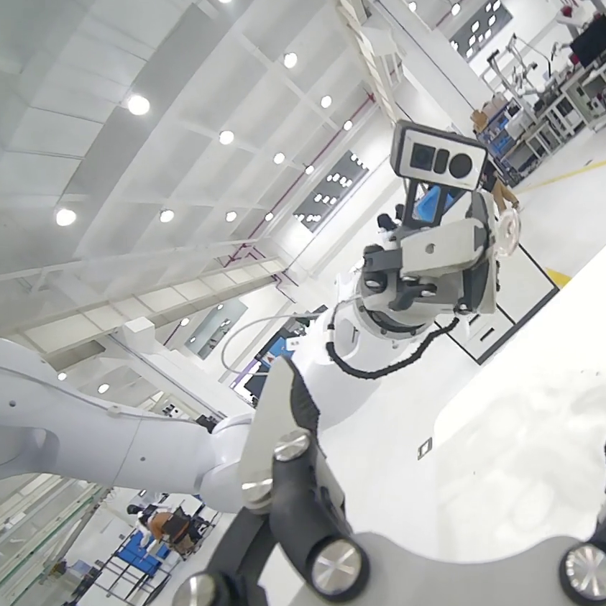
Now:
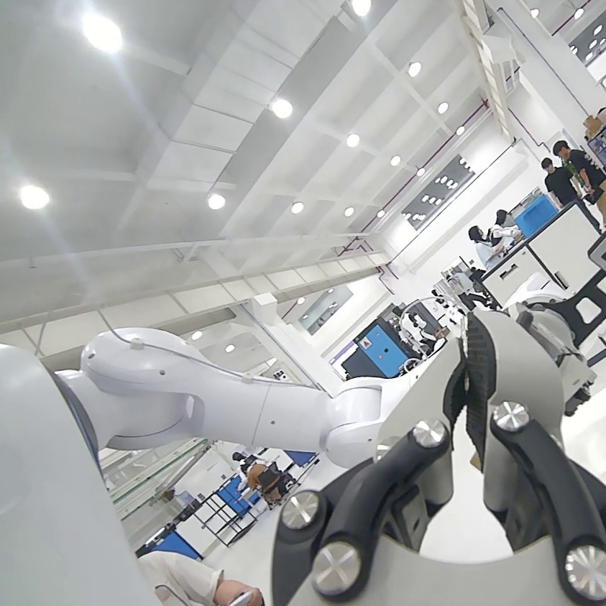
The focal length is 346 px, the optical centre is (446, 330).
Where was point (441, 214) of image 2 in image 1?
[338, 214]
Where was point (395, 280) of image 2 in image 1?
[294, 288]
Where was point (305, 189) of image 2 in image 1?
[174, 194]
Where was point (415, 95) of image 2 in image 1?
[293, 88]
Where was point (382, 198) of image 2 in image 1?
[269, 199]
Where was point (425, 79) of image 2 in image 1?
[303, 71]
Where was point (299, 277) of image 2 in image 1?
[178, 295]
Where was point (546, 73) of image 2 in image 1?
[427, 68]
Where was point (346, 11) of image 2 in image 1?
out of view
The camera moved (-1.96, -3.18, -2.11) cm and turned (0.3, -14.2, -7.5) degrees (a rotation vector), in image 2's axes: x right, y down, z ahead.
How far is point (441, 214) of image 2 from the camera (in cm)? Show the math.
Same point in image 1: (338, 214)
Lens distortion: small
Without the rotation = (338, 214) rotated by (-0.3, 14.2, 7.5) degrees = (442, 213)
Disparity in x = 442 - 441 = 1 px, too small to triangulate
Depth by eye ≈ 589.6 cm
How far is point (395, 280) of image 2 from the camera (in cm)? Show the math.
Same point in image 1: (294, 288)
Lens distortion: small
Without the rotation = (294, 288) rotated by (-0.3, 14.2, 7.5) degrees = (394, 280)
Disparity in x = 394 - 395 = -1 px, too small to triangulate
Depth by eye ≈ 594.6 cm
